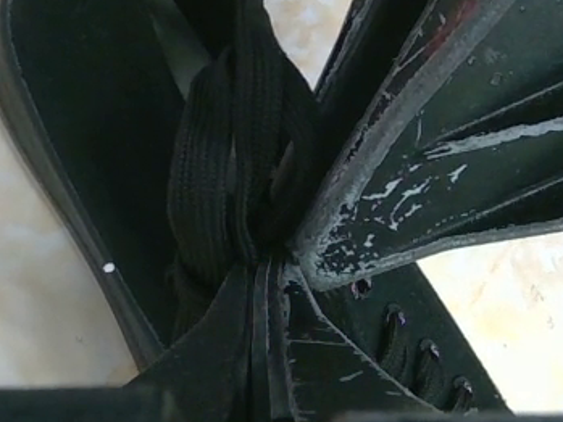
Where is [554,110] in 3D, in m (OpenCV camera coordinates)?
(0.046, -0.017, 0.118)

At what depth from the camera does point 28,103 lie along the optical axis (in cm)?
16.9

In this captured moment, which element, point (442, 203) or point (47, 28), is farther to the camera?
point (47, 28)

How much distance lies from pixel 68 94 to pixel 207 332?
0.084 metres

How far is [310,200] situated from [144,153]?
4.5 centimetres

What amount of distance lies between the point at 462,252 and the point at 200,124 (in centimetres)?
14.9

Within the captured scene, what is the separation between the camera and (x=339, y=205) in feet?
0.418

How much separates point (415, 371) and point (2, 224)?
11.8cm

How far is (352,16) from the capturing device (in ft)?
0.446

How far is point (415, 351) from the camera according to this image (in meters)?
0.188

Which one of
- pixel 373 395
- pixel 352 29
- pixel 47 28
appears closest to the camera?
pixel 373 395

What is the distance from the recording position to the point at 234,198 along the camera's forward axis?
0.451 feet

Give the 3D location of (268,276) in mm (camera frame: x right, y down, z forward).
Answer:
(-3, 13, 136)

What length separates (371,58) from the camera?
0.136 meters

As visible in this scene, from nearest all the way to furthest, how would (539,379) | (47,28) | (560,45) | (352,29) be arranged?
(560,45)
(352,29)
(47,28)
(539,379)

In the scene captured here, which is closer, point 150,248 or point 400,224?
point 400,224

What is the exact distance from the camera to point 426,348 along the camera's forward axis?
0.191 m

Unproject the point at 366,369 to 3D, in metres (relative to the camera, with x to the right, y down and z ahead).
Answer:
(0.011, 0.021, 0.093)

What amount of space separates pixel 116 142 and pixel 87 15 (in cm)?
3.0

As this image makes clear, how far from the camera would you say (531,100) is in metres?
0.119

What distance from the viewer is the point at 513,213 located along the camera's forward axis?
0.133 meters

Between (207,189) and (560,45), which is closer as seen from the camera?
(560,45)
